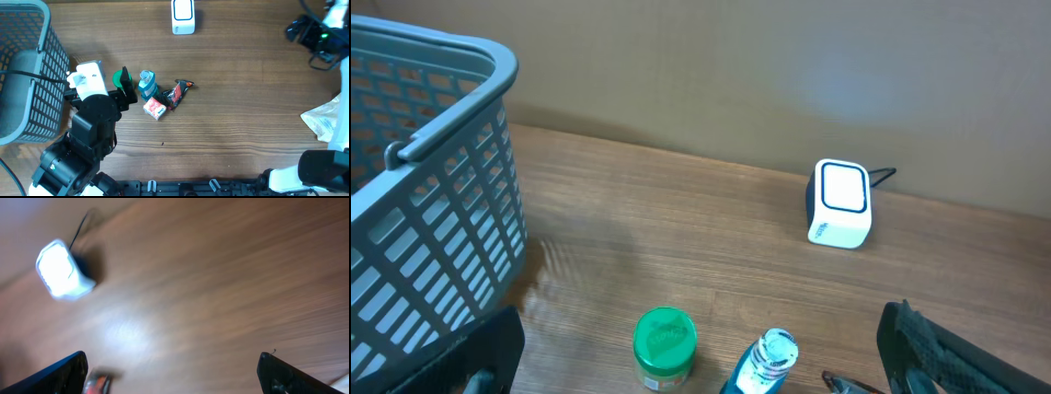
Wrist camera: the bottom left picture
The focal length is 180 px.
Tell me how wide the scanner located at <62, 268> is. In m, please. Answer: The scanner located at <62, 268>: about 0.112 metres.
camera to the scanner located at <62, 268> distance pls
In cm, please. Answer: About 42.7 centimetres.
